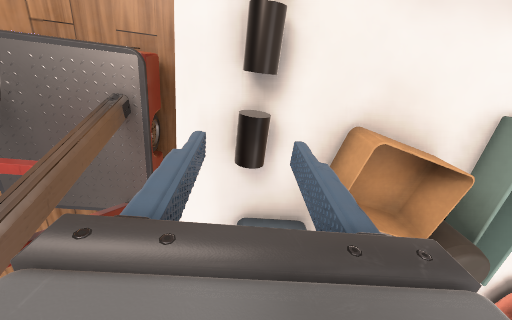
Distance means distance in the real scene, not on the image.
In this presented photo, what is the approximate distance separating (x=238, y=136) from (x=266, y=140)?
2.8 cm

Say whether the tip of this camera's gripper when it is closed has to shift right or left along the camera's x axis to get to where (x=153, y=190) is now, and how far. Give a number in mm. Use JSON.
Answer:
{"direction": "left", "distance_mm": 43}

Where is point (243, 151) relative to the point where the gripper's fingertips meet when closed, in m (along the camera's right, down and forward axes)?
(-0.006, 0.002, 0.018)

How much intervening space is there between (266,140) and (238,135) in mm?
28

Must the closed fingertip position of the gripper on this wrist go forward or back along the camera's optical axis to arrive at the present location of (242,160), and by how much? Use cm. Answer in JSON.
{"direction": "forward", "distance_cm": 2.2}

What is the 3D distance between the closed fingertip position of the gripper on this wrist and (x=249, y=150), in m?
0.02

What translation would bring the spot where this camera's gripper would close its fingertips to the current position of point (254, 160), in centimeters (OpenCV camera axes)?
(0.4, 1.1, 2.0)

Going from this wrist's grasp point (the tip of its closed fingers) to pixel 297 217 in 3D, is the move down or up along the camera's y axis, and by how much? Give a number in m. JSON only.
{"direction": "down", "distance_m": 0.085}

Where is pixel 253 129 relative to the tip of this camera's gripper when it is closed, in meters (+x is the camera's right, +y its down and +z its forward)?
(0.004, -0.018, 0.007)

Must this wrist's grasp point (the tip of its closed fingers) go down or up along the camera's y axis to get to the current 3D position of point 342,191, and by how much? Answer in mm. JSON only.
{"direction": "down", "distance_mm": 28}

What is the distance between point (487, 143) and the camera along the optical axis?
0.28 meters

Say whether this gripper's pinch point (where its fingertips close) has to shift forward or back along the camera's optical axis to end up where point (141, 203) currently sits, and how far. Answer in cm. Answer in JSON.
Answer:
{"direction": "back", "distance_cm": 10.9}

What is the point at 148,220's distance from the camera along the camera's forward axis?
0.07 meters

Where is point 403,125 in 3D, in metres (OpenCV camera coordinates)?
(0.165, -0.039, 0.259)

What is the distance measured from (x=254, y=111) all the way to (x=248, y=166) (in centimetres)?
5.6

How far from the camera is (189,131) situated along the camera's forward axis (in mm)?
246

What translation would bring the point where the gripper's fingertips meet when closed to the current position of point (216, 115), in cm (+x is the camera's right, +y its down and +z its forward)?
(-3.5, -3.6, 3.3)

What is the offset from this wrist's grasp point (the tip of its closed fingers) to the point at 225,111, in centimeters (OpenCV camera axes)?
(-2.6, -4.0, 3.2)

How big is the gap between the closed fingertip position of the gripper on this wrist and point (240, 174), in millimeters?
70

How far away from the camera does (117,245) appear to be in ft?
0.21
